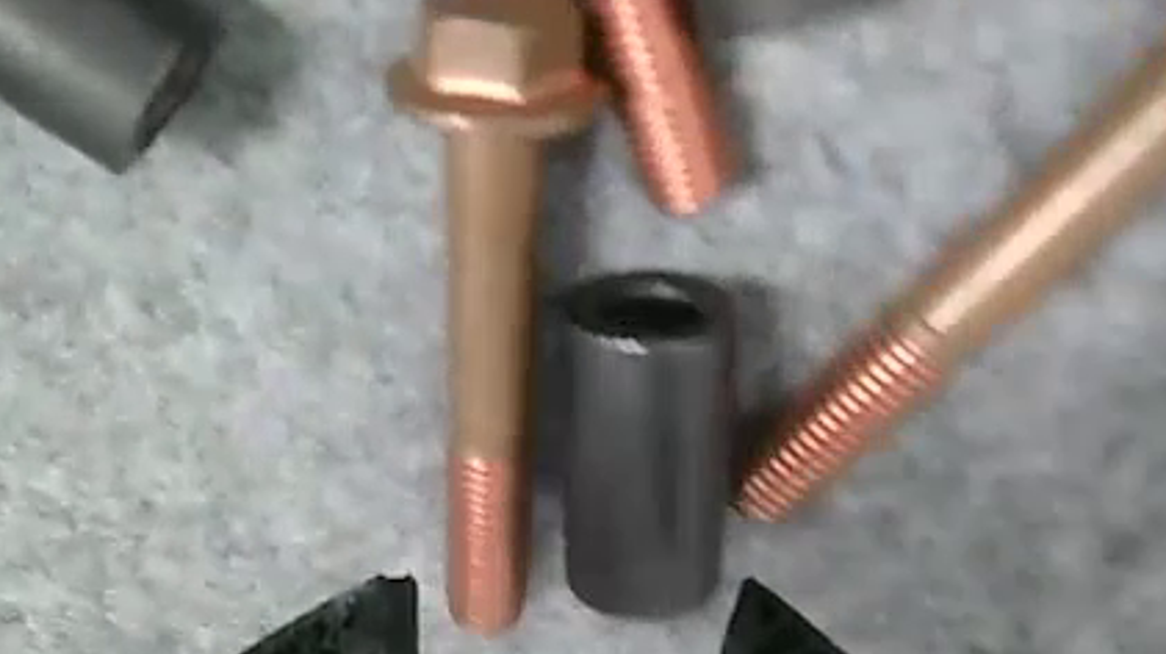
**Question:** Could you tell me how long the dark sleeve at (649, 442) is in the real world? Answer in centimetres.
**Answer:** It's 3.9 centimetres long.

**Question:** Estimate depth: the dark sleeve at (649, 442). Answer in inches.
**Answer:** Estimated at 5.0 inches.

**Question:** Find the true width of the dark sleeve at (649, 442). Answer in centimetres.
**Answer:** 1.8 centimetres, roughly.

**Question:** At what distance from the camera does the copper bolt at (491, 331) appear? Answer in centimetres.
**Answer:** 12.7 centimetres, roughly.

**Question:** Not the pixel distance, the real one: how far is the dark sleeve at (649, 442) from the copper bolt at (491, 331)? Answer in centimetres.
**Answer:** roughly 2.0 centimetres

